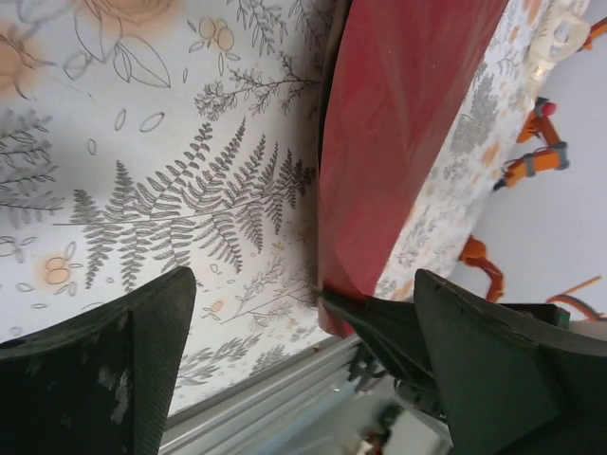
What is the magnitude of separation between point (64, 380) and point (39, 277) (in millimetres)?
104

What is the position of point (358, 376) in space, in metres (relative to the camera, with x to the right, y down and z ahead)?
(0.095, 0.238, 0.593)

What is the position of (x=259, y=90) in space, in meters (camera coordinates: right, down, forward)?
(-0.021, -0.072, 0.192)

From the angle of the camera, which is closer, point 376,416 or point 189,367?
point 189,367

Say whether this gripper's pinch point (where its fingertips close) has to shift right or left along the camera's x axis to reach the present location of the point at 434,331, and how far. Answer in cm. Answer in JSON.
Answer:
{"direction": "right", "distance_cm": 4.2}

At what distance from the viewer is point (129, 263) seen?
0.180m

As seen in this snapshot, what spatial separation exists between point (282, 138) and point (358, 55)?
0.240 ft

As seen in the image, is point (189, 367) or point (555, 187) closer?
point (189, 367)

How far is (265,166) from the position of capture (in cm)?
22.1

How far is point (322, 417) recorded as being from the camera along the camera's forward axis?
1.813ft

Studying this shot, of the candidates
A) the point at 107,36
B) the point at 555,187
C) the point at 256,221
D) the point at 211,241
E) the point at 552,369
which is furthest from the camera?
the point at 555,187

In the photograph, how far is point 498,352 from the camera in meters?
0.080

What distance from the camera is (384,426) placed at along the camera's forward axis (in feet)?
2.828

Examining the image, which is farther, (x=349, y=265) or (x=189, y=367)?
(x=349, y=265)

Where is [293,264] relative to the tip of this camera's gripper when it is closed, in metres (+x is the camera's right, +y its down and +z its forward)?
(-0.006, 0.010, 0.146)

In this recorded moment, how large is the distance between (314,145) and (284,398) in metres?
0.290

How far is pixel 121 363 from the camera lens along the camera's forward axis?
0.292 feet

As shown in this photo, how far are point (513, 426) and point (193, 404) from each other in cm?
25.5

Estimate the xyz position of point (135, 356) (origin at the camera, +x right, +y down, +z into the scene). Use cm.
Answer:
(-4.3, 3.3, 9.5)

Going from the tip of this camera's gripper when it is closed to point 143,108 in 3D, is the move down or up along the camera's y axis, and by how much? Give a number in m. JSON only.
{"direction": "up", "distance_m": 0.068}

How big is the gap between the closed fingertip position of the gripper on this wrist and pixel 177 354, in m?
0.054

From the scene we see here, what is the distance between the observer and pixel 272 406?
39.2 cm

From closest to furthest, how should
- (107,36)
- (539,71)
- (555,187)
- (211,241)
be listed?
1. (107,36)
2. (211,241)
3. (539,71)
4. (555,187)

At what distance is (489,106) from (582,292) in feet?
1.499

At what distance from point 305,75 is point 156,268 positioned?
0.445 ft

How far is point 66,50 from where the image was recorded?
124mm

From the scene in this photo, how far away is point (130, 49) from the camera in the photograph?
0.139 m
